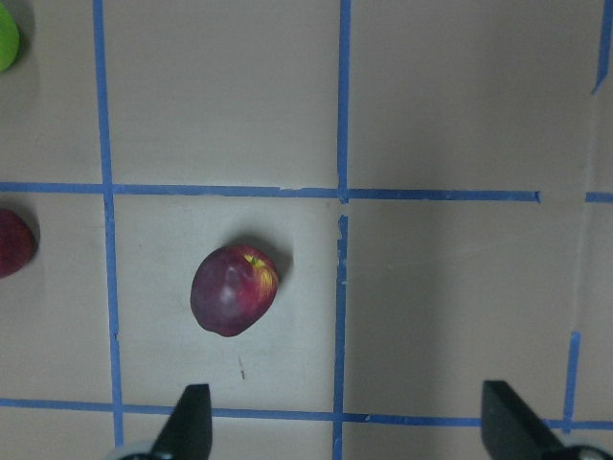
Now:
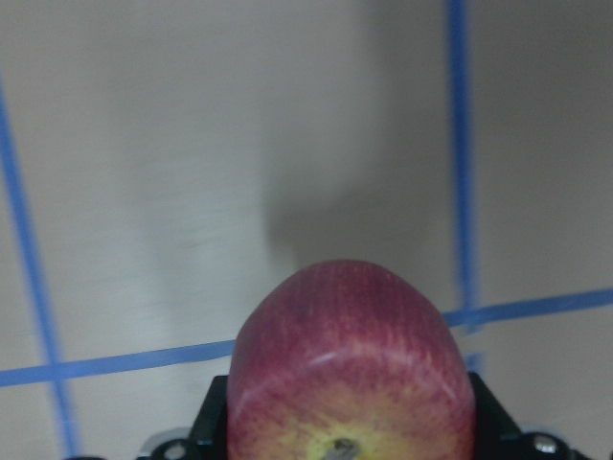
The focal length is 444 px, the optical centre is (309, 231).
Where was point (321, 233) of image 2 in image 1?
[216, 142]
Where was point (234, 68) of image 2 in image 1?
[188, 46]
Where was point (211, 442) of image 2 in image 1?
on the gripper
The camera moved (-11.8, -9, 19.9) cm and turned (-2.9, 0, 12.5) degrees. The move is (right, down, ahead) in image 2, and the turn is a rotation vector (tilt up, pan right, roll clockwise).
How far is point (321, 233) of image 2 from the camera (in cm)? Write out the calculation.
Same point in image 1: (216, 142)
Lens distortion: small
Corrected for the turn = (216, 142) rotated by (2.9, 0, -12.5) degrees = (195, 141)
Parallax in x = 195 − 321 = -126 px
Pixels from centre = 195 − 309 = -114 px
Depth = (focal length × move right − pixels from centre × move ahead) / parallax = (444 × (-11.8) − (-114) × 19.9) / (-126) = (-5239.2 − (-2268.6)) / (-126) = -2970.6 / (-126) = 23.6 cm
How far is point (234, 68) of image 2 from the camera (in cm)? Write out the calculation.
Same point in image 1: (188, 46)
Lens distortion: small
Corrected for the turn = (188, 46) rotated by (2.9, 0, -12.5) degrees = (145, 51)
Parallax in x = 145 − 234 = -89 px
Pixels from centre = 145 − 309 = -164 px
Depth = (focal length × move right − pixels from centre × move ahead) / parallax = (444 × (-11.8) − (-164) × 19.9) / (-89) = (-5239.2 − (-3263.6)) / (-89) = -1975.6 / (-89) = 22.2 cm
